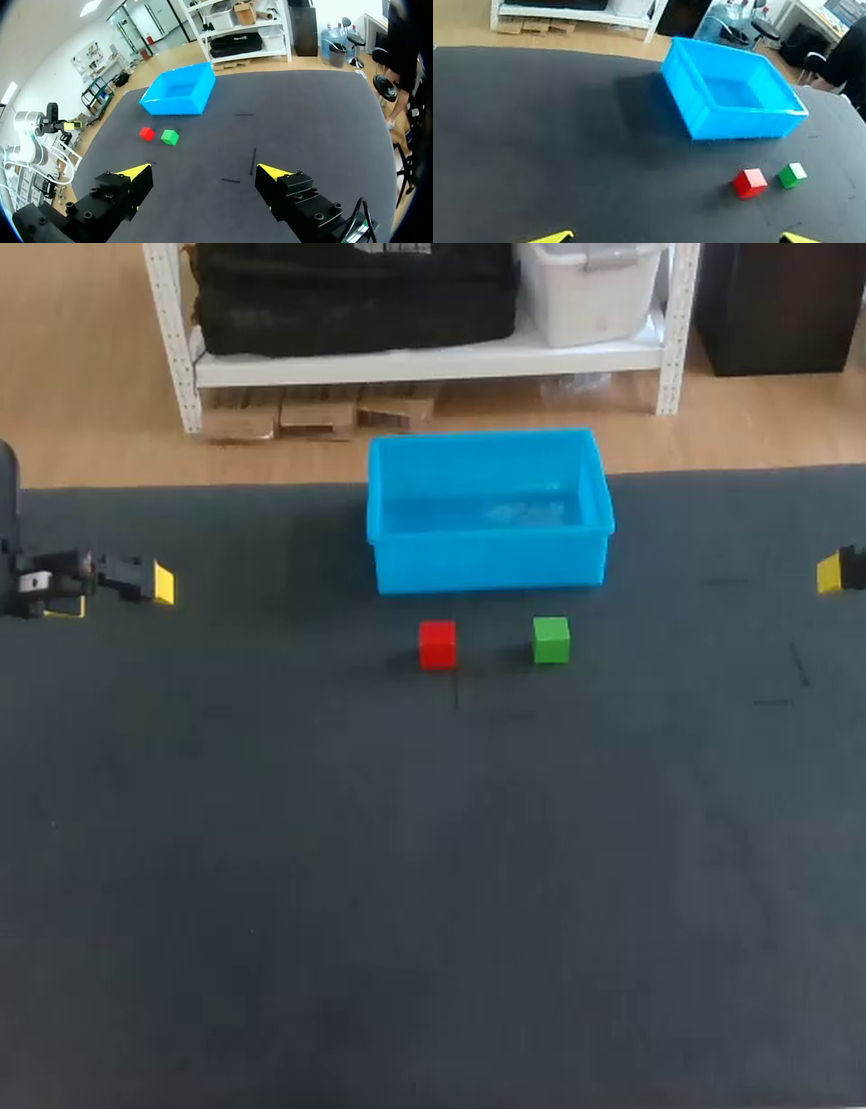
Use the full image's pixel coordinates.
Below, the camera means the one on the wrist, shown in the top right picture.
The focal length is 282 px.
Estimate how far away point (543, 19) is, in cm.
159.5
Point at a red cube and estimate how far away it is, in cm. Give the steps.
Location: (750, 183)
Edges: (733, 188), (765, 177)
Size in the image = √((765 − 733)² + (188 − 177)²) = 34 px
Physical size ≈ 4.6 cm
Depth = focal length × physical size / size in the image = 282 × 4.6 / 34 = 38.2 cm
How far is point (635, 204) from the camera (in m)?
0.303
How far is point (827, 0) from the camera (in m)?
2.444
